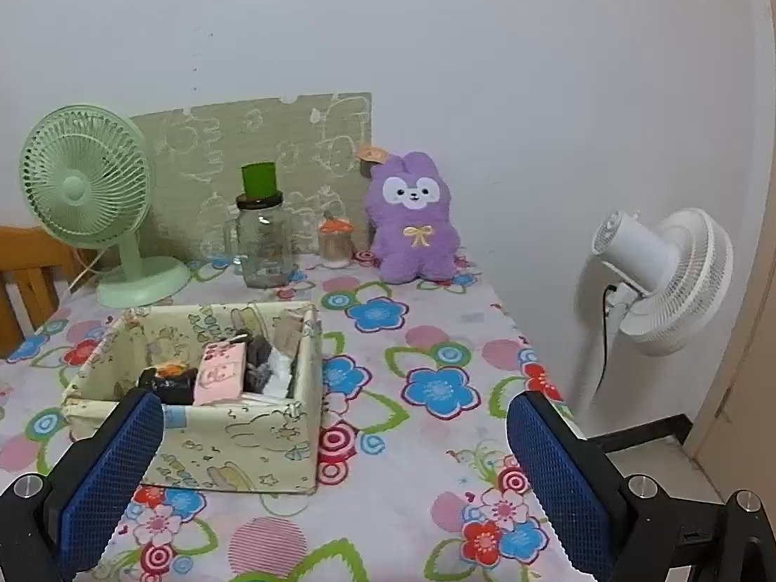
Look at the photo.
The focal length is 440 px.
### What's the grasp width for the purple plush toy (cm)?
11.6 cm.

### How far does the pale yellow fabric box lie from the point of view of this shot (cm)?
28.7 cm.

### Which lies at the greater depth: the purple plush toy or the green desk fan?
The purple plush toy.

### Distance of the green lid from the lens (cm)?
61.7 cm.

